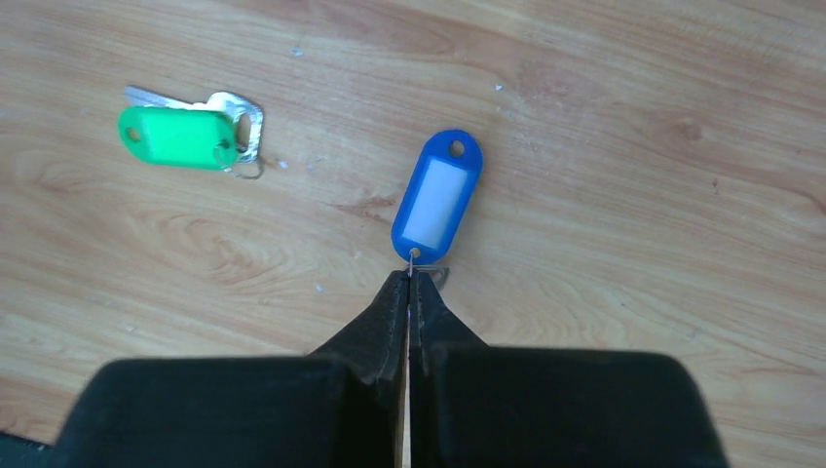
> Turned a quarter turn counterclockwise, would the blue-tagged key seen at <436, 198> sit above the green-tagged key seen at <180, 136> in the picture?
yes
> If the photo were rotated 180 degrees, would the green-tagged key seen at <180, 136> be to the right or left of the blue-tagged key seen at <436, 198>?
right
